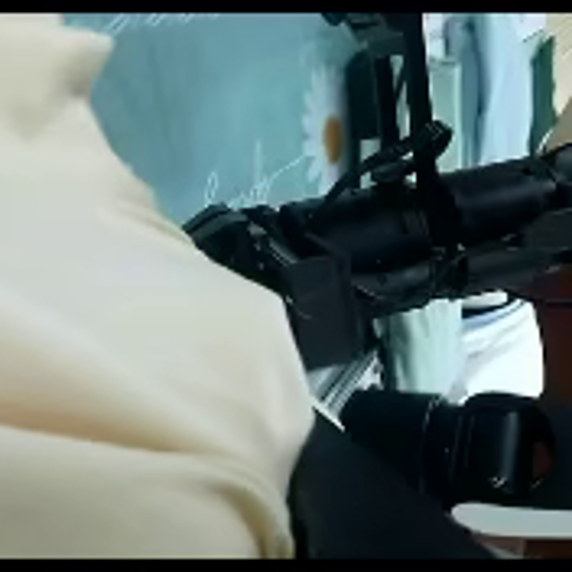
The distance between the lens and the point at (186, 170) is 44.9 centimeters.
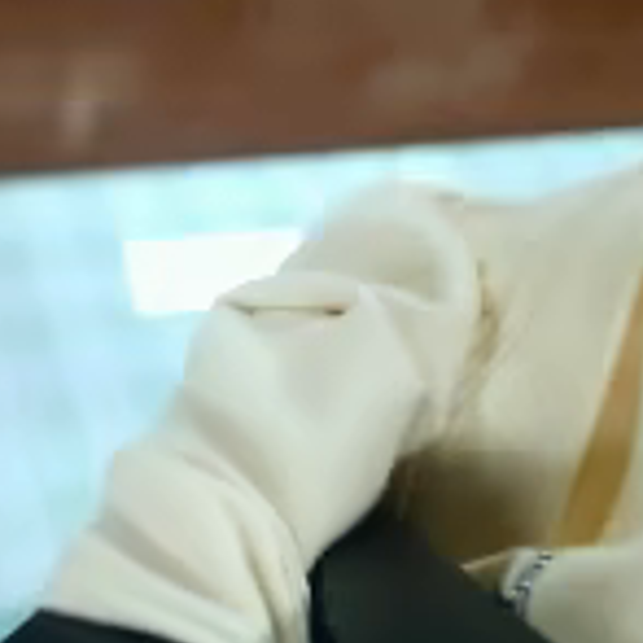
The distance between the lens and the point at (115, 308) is 78.4 centimeters.
